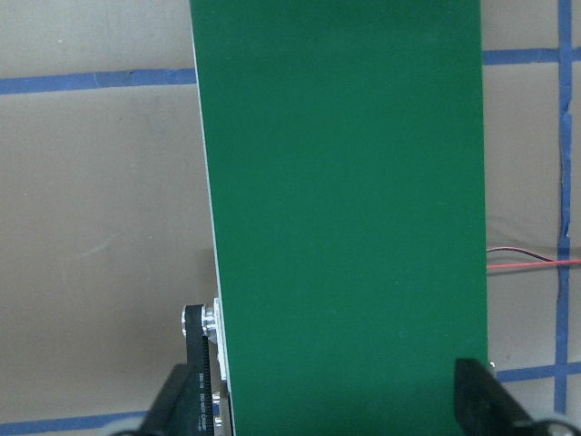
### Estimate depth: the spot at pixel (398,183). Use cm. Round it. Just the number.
23

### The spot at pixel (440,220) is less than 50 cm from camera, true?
Yes

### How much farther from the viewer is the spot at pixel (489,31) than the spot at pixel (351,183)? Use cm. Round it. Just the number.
7

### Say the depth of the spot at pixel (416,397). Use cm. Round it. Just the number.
25

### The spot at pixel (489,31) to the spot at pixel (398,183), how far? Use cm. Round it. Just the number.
15

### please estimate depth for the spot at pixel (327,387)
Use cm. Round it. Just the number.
24

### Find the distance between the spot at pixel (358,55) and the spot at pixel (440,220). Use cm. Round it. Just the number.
10

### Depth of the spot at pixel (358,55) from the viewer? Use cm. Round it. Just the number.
22

